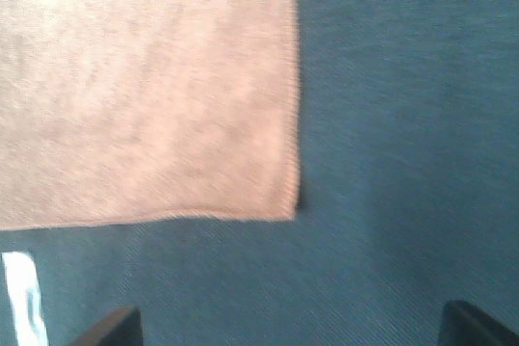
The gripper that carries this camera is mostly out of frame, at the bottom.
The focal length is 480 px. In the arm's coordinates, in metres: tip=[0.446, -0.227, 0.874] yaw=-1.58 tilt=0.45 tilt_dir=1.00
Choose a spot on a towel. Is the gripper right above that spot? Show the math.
Towel: pixel (129, 111)
Going straight down, the gripper lands at: (376, 250)
Error right in the image ≈ -0.147 m
Error up in the image ≈ 0.069 m
Image right, in the arm's axes = (cos(yaw), sin(yaw)) = (cos(-1.58), sin(-1.58)) = (-0.009, -1.000)
Image up, in the arm's axes = (-sin(yaw), cos(yaw)) = (1.000, -0.009)
Move = error right * image right + error up * image up = -0.147 * (-0.009, -1.000) + 0.069 * (1.000, -0.009) = (0.070, 0.146) m
Goal = tip + move = (0.446, -0.227) + (0.070, 0.146) = (0.516, -0.081) m
Length of the move = sqrt(0.070^2 + 0.146^2) = 0.162 m
Lined up (within 0.02 m)? 0.162 >= 0.02, so no
